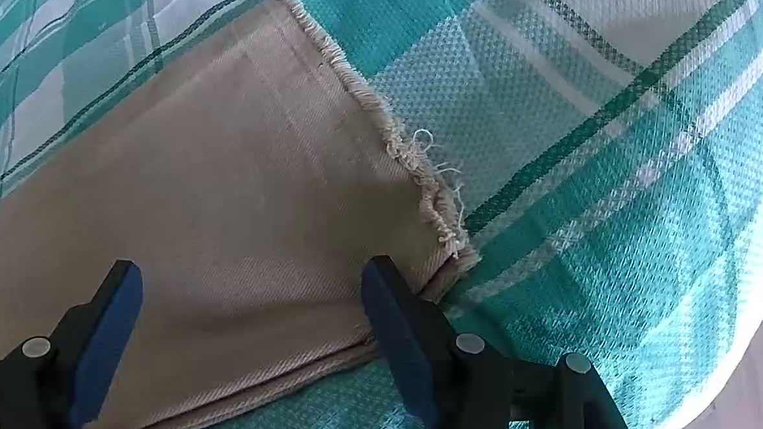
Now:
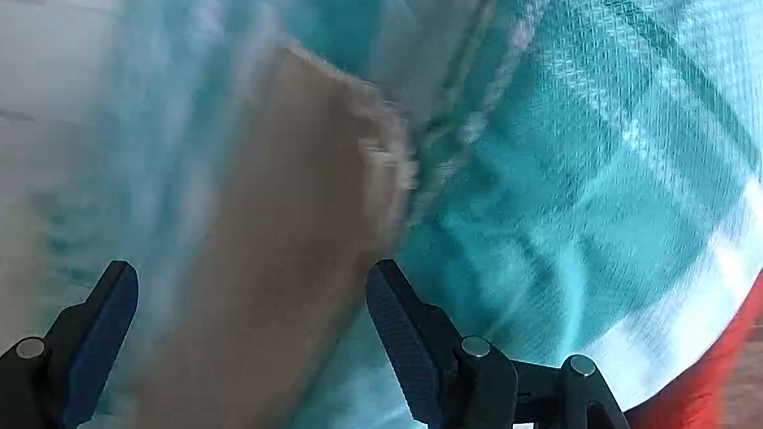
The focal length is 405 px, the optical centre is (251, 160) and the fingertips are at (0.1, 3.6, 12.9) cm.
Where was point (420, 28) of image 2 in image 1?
[487, 88]
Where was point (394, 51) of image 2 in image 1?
[432, 84]
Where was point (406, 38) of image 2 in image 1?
[458, 84]
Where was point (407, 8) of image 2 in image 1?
[469, 50]
